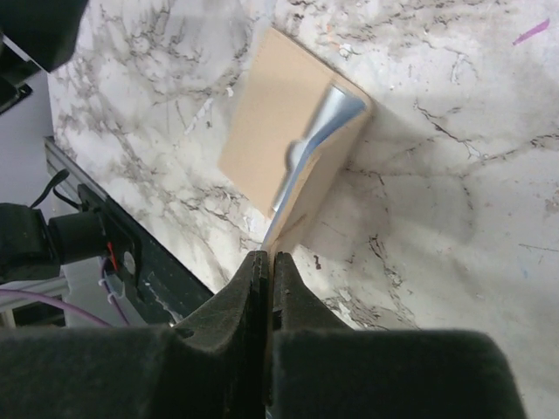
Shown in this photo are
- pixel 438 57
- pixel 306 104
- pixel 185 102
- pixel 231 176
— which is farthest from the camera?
pixel 185 102

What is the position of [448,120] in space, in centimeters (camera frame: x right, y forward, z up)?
(7.2, 15.9, 3.8)

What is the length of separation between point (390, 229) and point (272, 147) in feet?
0.313

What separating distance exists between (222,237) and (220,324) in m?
0.234

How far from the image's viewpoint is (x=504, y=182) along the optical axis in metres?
0.148

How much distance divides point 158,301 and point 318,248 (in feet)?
0.873

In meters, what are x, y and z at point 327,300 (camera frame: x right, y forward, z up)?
(0.030, 0.234, -0.057)

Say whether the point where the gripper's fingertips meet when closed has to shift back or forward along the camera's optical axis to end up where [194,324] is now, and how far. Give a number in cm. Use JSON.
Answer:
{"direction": "back", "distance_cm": 7.0}

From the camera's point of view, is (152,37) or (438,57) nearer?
(438,57)

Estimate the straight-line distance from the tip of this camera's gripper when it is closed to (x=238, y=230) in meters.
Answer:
0.146

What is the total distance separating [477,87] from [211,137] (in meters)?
0.194

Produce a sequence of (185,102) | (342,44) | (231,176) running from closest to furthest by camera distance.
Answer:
(342,44) → (231,176) → (185,102)

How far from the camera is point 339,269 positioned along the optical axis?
22.2 cm

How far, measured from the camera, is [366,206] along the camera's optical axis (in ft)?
0.654

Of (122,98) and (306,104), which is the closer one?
(306,104)

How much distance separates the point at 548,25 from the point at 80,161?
579 mm

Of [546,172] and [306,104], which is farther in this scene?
[306,104]

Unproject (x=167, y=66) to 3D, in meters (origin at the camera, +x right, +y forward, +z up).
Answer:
(-0.095, 0.321, 0.121)

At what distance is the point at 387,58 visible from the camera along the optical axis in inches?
6.87

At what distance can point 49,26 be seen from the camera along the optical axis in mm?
208

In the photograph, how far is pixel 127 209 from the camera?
459 mm

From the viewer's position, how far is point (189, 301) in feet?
1.254

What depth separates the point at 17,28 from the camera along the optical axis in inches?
8.33

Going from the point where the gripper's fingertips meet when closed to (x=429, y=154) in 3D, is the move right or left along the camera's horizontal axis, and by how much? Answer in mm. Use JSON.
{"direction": "right", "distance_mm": 69}

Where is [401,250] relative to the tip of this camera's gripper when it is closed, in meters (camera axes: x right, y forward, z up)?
(0.063, 0.039, -0.001)

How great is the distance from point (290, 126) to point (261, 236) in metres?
0.084

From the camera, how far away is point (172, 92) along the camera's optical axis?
1.061 feet
